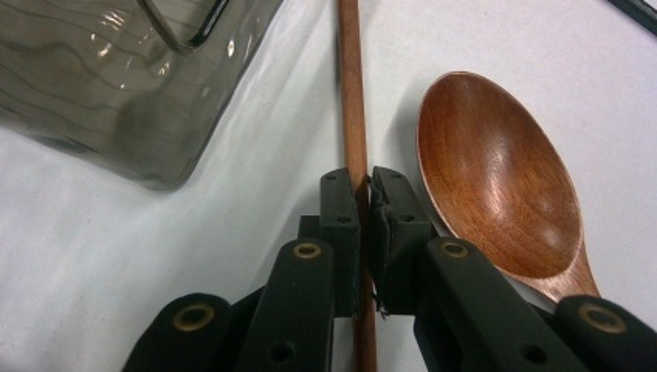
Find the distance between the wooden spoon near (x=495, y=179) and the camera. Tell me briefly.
10.2 cm from the camera.
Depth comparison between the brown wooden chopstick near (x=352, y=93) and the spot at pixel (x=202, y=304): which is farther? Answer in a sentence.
It would be the brown wooden chopstick near (x=352, y=93).
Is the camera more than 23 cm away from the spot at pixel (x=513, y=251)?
no
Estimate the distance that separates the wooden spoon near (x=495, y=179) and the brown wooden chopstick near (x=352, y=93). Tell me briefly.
About 5.4 cm.
